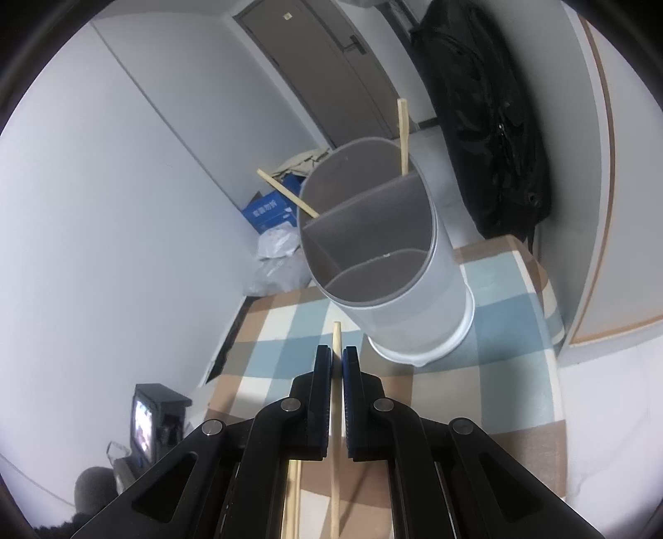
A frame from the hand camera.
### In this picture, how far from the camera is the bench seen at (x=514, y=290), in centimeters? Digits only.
21.0

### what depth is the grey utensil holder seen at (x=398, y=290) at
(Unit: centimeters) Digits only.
16.1

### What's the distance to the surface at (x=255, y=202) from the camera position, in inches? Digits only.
49.2

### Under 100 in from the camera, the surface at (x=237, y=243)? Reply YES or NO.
YES

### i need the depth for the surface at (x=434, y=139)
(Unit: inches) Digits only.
62.3

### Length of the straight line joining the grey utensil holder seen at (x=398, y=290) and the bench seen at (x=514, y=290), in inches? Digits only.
5.8

